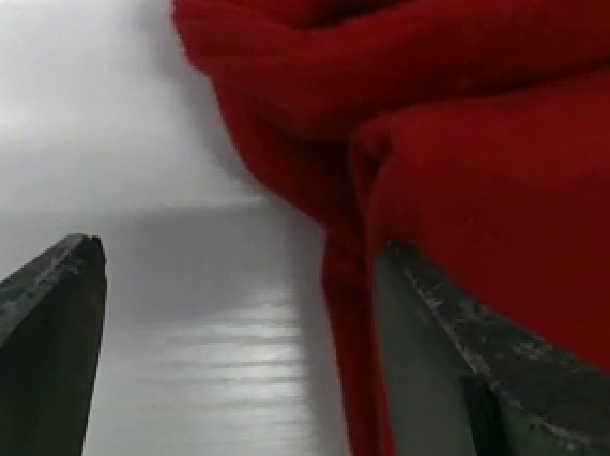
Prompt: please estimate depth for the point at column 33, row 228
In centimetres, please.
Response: It's 16.7 centimetres away.

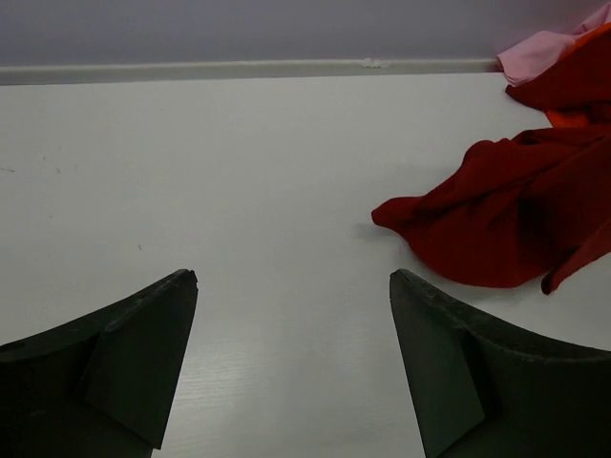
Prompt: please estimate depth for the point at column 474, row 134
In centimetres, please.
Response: It's 51.3 centimetres away.

